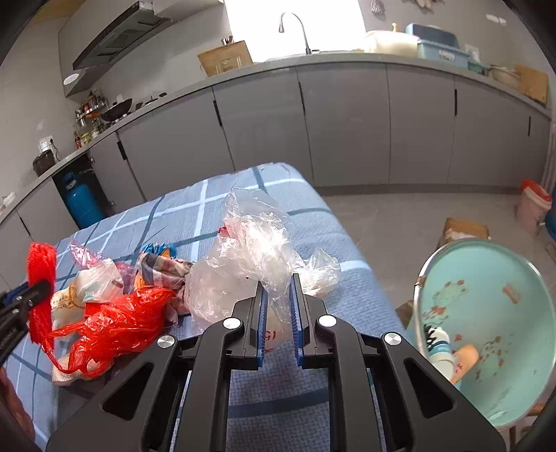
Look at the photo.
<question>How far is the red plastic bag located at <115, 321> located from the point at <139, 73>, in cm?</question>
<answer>214.6</answer>
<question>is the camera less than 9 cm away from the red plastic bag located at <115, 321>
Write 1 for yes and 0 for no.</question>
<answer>0</answer>
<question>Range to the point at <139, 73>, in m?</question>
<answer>1.256</answer>
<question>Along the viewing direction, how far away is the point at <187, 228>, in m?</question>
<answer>0.294</answer>
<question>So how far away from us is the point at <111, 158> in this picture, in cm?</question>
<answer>120.7</answer>
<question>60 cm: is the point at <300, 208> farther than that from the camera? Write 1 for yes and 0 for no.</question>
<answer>0</answer>
